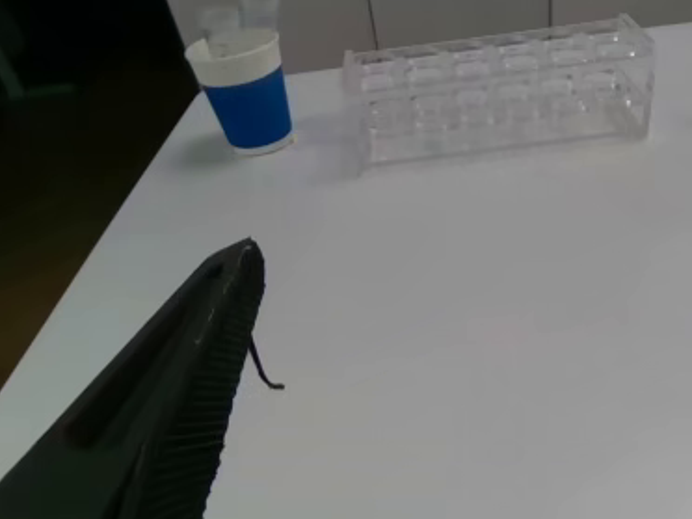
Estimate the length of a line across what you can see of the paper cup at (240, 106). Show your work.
Real size ≈ 8.6 cm
Edges: (233, 56), (248, 154)
Size in pixels = √((248 - 233)² + (154 - 56)²) = 99 px
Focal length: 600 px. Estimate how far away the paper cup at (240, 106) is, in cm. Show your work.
Depth = focal length × real size / size in pixels = 600 × 8.6 / 99 = 52.1 cm
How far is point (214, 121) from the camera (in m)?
0.60
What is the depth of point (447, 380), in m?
0.32
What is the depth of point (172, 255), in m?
0.44
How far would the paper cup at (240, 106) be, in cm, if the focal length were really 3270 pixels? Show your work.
Depth = focal length × real size / size in pixels = 3270 × 8.6 / 99 = 284.1 cm
